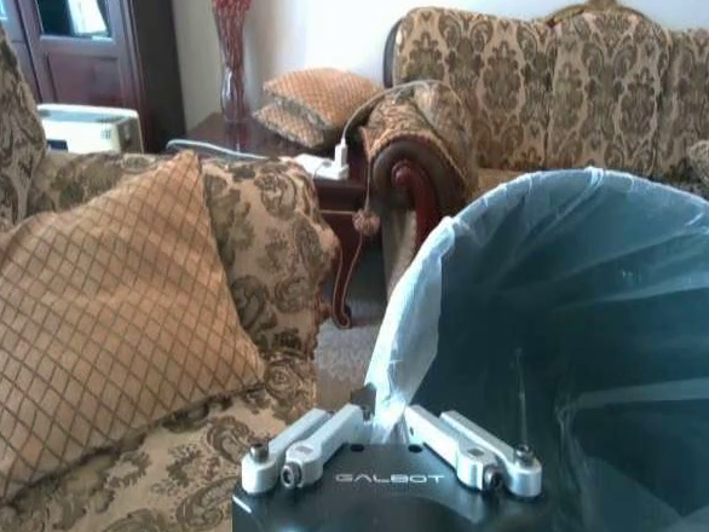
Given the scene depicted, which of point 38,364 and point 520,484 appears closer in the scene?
point 520,484

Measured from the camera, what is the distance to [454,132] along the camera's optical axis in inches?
54.40

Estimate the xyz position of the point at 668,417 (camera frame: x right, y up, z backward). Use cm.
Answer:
(18.5, -6.7, -22.6)

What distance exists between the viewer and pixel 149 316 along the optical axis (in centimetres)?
67.2

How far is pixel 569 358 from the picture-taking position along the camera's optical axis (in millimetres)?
252

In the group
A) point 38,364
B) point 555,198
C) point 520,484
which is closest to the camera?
point 520,484

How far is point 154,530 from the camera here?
52.3cm

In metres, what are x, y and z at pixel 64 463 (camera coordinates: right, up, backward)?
(-0.425, -0.217, -0.571)

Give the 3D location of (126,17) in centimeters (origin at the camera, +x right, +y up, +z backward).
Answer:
(-93.9, 76.9, -160.7)

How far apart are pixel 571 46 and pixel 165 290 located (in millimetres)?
1843

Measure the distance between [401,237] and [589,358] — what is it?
1.241 m

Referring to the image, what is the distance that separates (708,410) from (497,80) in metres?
1.741

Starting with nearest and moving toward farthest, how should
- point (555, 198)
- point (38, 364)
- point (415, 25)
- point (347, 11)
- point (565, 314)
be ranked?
point (555, 198) → point (565, 314) → point (38, 364) → point (415, 25) → point (347, 11)

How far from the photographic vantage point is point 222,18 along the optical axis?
1765 millimetres

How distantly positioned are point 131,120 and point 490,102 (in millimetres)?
1528

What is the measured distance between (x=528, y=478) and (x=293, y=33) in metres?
2.100

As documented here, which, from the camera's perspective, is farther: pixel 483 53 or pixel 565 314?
pixel 483 53

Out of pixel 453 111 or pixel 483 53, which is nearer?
pixel 453 111

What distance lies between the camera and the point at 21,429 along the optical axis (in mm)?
561

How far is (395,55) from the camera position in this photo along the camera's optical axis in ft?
5.825

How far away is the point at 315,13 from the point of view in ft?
6.345

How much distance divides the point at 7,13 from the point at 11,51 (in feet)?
3.658

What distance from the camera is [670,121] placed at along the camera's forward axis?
1770 mm
